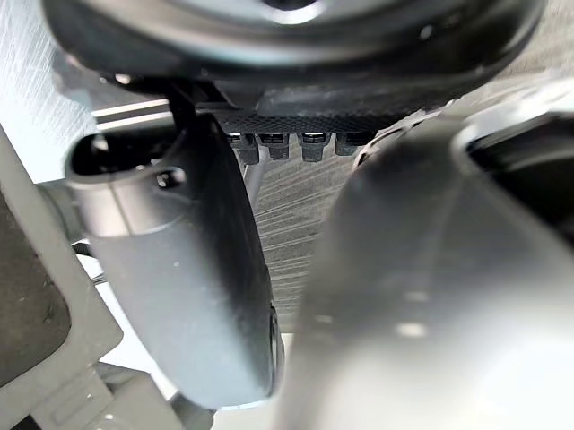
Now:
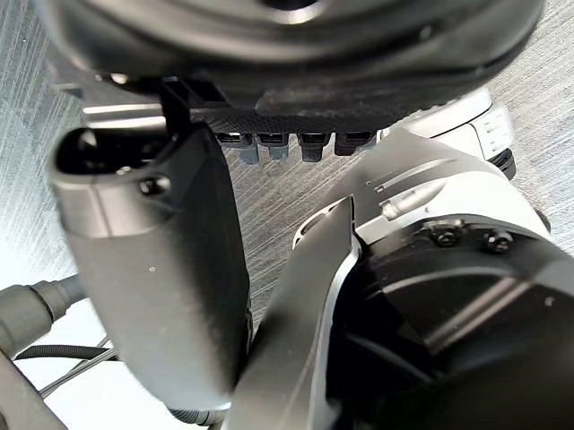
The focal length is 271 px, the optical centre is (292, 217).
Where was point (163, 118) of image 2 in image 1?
moved
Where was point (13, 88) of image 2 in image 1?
out of view
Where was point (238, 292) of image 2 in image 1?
on the gripper
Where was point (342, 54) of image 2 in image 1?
on the gripper
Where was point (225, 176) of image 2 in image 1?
on the gripper
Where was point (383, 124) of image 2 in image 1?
on the gripper
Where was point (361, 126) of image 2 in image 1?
on the gripper
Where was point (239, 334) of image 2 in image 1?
on the gripper
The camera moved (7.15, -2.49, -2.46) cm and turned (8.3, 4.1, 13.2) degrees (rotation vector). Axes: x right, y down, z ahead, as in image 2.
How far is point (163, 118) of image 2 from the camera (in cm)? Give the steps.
In image 1: it moved, so can't triangulate
Estimated depth ~ 5.2 cm
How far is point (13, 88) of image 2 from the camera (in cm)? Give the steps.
In image 1: out of view, so can't triangulate
Estimated depth ~ 97.4 cm
